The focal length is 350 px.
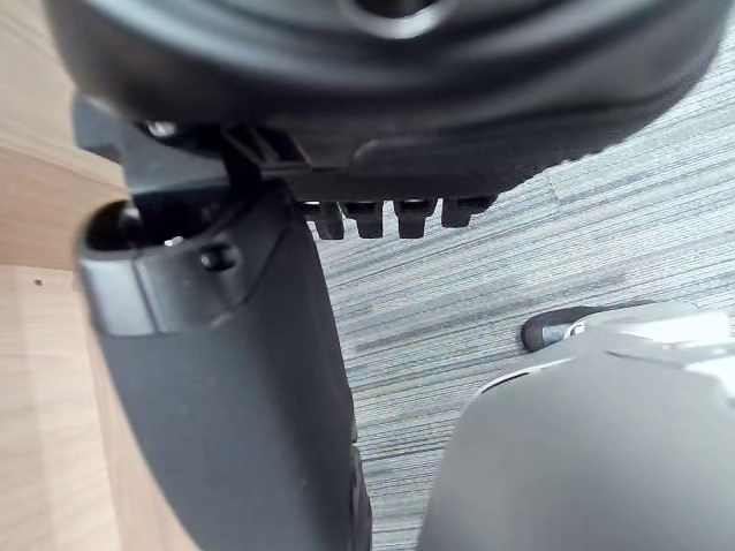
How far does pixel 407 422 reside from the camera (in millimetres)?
583

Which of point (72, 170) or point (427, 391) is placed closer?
point (72, 170)

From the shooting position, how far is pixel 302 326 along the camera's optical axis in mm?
68

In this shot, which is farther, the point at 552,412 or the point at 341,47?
the point at 552,412

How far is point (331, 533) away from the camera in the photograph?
7.5cm

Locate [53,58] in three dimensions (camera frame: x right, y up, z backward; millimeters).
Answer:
(-290, 200, -320)

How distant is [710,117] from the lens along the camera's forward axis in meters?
0.471

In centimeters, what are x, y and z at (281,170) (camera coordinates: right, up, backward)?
(-1.6, 1.9, -6.3)

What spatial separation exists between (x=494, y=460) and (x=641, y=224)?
20.46 inches

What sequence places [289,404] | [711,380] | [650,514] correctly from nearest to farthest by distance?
1. [289,404]
2. [650,514]
3. [711,380]

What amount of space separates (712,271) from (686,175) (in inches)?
5.42

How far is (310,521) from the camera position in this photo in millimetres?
69

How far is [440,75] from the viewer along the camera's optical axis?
4.2 centimetres

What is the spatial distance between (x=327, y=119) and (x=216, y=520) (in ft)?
0.233

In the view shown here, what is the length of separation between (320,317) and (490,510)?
3.63 inches

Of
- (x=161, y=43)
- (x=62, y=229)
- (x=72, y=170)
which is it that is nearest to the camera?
(x=161, y=43)

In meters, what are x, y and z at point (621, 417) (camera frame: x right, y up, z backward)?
(0.096, -0.054, -0.128)

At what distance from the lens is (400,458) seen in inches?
22.96

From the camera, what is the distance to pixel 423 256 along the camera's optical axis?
1.949 feet

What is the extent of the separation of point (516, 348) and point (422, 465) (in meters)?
0.248

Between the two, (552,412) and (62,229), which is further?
(62,229)

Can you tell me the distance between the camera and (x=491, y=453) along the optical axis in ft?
0.436

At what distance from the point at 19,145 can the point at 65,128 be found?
5.1 centimetres
